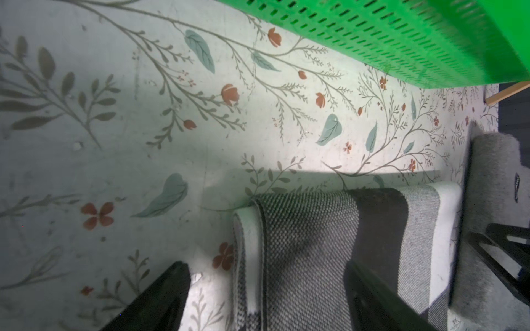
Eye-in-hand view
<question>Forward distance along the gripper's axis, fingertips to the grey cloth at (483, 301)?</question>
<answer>89 millimeters</answer>
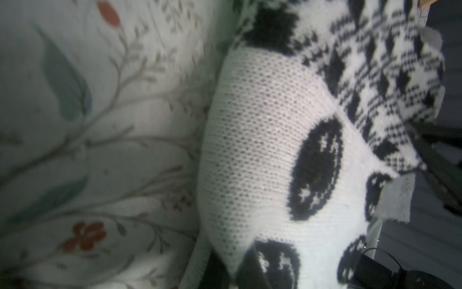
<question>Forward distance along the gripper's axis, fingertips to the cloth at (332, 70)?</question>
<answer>38 millimeters</answer>
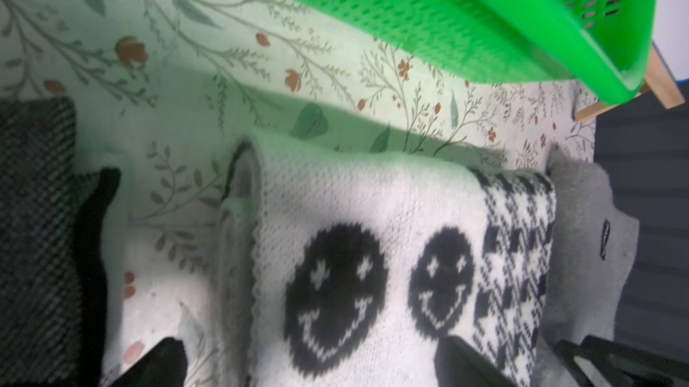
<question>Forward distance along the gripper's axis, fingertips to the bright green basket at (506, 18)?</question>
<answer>50 millimeters</answer>
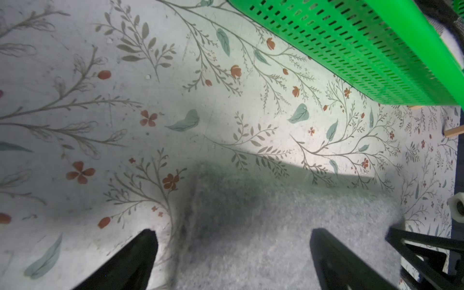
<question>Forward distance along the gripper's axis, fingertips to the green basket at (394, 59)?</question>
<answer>96 millimeters</answer>
